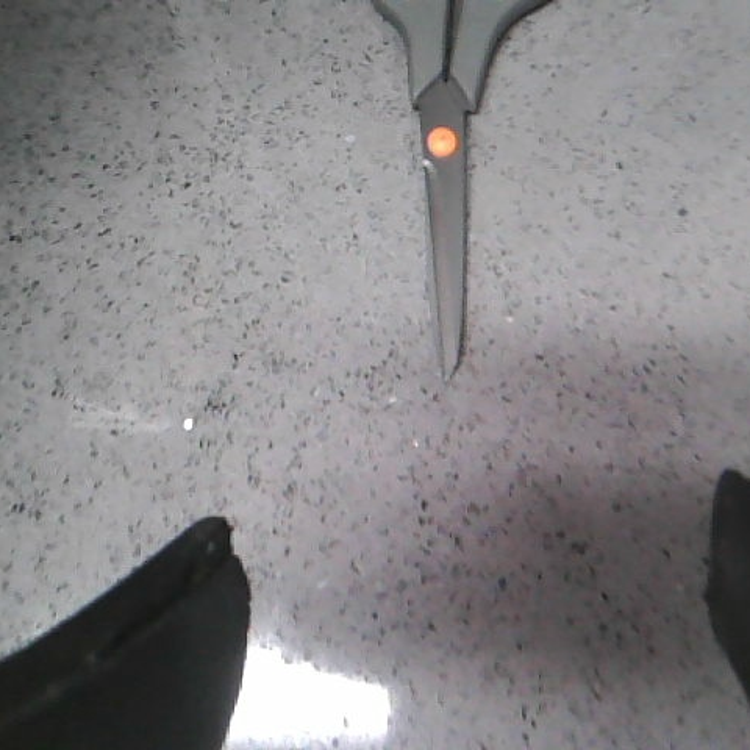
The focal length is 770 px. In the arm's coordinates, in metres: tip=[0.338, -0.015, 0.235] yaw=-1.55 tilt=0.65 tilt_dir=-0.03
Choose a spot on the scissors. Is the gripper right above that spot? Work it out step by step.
Scissors: pixel (452, 38)
Spot straight below the gripper: (472, 578)
Gap right in the image ≈ -0.003 m
Gap up in the image ≈ 0.184 m
Image right, in the arm's axes = (cos(yaw), sin(yaw)) = (cos(-1.55), sin(-1.55)) = (0.021, -1.000)
Image up, in the arm's axes = (-sin(yaw), cos(yaw)) = (1.000, 0.021)
Move = gap right × image right + gap up × image up = -0.003 × (0.021, -1.000) + 0.184 × (1.000, 0.021) = (0.184, 0.007) m
New position = tip + move = (0.338, -0.015) + (0.184, 0.007) = (0.522, -0.008) m
Distance to move = √(0.184² + 0.007²) = 0.184 m
Lined up (within 0.02 m)? 0.184 ≥ 0.02, so no
